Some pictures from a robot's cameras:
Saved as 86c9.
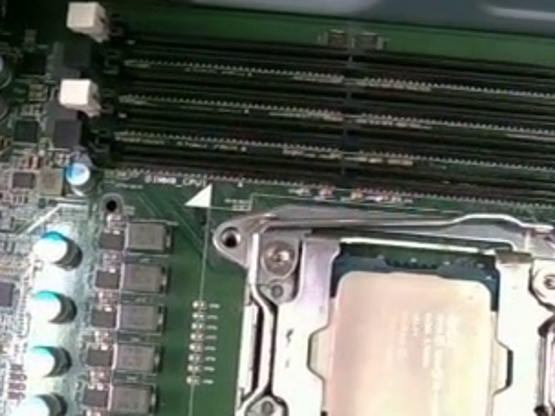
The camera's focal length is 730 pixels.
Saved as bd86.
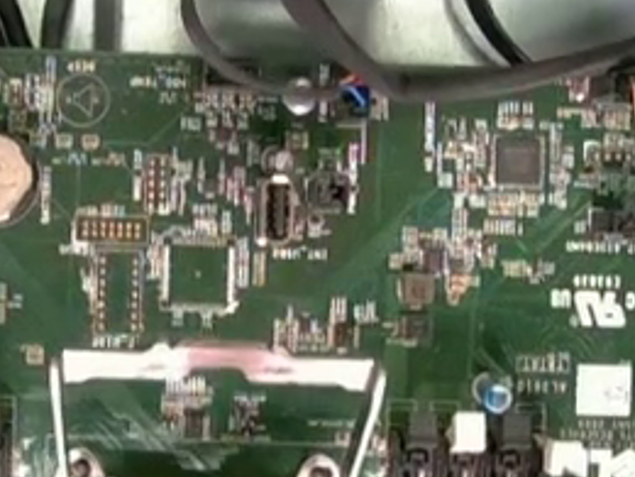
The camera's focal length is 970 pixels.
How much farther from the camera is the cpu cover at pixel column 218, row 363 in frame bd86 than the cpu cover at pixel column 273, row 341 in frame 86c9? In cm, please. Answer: 4.3 centimetres
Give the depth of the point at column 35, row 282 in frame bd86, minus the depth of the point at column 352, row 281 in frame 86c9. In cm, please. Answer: 3.6 centimetres
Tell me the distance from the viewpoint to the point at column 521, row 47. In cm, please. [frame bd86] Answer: approx. 24.8 centimetres
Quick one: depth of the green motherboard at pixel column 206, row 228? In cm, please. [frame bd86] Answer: approx. 22.4 centimetres
